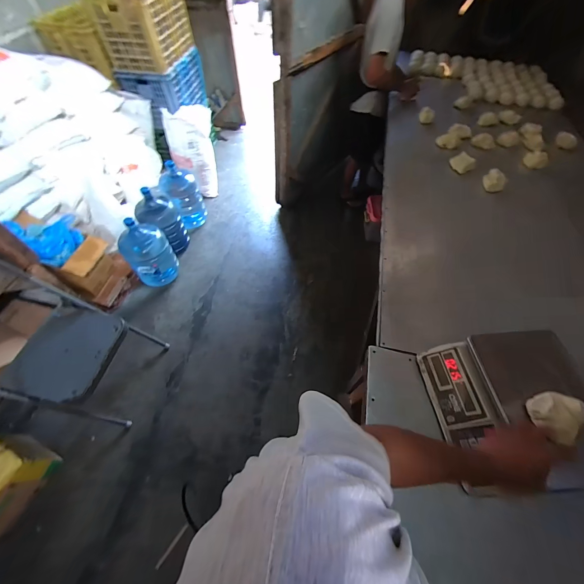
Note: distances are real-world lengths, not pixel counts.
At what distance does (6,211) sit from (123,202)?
63.3cm

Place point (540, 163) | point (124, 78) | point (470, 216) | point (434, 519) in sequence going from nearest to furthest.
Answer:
point (434, 519), point (470, 216), point (540, 163), point (124, 78)

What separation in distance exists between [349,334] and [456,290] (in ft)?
4.497

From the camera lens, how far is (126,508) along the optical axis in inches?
52.24

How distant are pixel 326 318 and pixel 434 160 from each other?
3.508ft

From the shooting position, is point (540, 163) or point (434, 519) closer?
point (434, 519)

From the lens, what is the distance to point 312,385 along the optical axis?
5.215 feet

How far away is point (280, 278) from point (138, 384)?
1.090 m

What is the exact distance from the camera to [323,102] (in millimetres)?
2002

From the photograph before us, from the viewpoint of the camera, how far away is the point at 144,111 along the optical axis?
216.3 cm

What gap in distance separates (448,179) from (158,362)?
1773 mm

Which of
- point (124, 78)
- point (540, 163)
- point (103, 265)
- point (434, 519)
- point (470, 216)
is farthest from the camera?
point (124, 78)

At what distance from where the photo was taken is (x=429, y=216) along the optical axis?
1101 mm

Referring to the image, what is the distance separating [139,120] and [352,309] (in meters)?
2.362

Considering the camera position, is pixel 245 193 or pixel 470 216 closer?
pixel 470 216

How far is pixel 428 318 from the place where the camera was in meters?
1.080

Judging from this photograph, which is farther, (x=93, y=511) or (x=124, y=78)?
(x=124, y=78)

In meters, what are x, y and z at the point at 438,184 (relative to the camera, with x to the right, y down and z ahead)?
(0.631, -0.464, 1.139)

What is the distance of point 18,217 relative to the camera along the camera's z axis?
1.493 metres

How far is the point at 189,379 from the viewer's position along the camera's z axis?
1497 mm

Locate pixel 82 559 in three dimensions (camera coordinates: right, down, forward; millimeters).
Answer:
(-1006, 1283, 1269)

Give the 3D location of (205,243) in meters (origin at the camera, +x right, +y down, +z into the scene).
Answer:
(-0.719, -0.405, 2.186)

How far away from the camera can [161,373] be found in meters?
1.508
